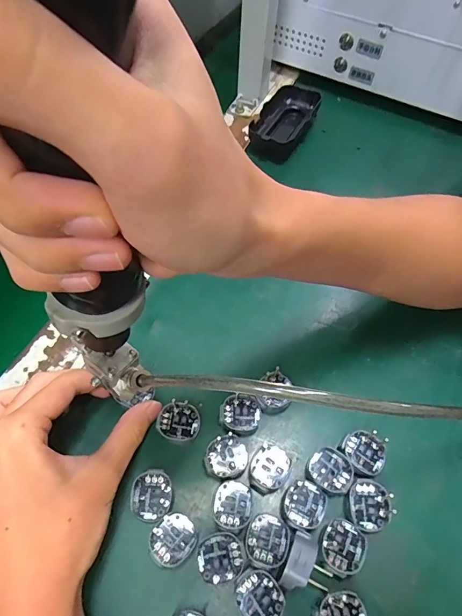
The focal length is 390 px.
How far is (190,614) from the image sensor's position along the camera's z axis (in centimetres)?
20.9

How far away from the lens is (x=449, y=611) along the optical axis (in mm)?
220

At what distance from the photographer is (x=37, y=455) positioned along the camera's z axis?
20.3 centimetres

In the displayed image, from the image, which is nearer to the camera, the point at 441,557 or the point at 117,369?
the point at 117,369

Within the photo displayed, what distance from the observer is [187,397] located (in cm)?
27.9

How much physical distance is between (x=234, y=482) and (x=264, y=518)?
2.7cm

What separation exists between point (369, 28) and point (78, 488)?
51.8cm

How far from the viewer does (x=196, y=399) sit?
0.916 feet

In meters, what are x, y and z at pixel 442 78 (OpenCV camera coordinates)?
(0.243, -0.264, 0.448)

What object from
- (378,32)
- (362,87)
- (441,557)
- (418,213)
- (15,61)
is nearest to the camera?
(15,61)

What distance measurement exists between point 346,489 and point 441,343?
14.2 centimetres

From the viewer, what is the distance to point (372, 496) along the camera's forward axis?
241 millimetres

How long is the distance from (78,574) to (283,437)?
0.463ft

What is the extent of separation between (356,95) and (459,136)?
132mm

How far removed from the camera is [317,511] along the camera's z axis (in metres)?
0.237

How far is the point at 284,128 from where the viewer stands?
48.4 cm

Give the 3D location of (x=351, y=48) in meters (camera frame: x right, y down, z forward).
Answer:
(0.142, -0.304, 0.457)

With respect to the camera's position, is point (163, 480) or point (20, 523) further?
point (163, 480)

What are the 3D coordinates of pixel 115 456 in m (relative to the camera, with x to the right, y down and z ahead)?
(-0.067, 0.086, 0.226)

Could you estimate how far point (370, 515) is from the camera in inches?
9.29

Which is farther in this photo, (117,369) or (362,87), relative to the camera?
(362,87)

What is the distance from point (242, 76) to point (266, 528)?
1.538 ft

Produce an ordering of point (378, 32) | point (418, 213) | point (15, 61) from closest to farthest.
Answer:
1. point (15, 61)
2. point (418, 213)
3. point (378, 32)
